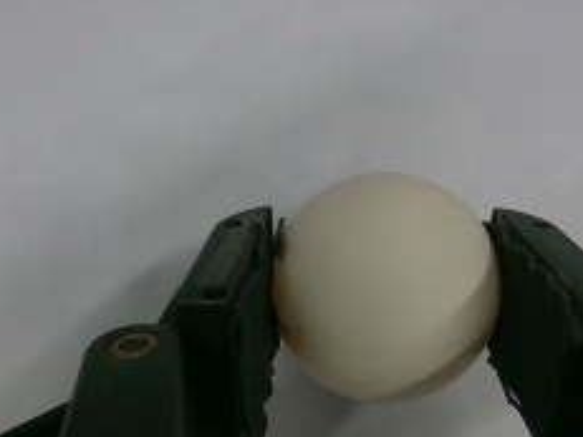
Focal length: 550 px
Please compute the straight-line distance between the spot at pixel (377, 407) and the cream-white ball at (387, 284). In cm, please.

~6.2 centimeters.

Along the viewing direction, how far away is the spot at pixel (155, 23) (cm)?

~16.1 centimeters.

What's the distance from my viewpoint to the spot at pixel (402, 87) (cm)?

~15.4 centimeters.

